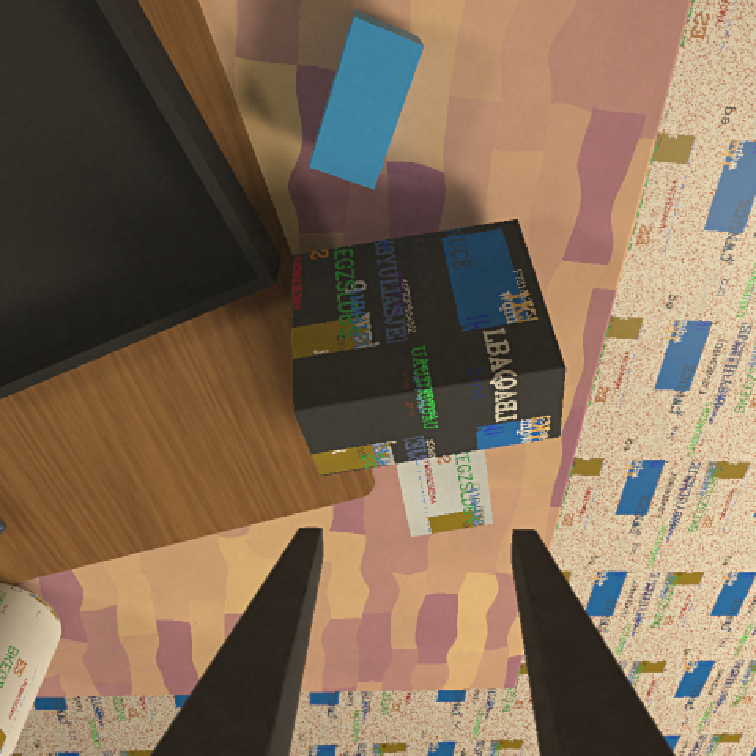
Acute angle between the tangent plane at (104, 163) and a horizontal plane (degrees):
0
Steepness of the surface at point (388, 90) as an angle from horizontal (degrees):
0
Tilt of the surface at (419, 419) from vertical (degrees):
70
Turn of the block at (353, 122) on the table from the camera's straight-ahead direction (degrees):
22
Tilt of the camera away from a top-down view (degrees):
31
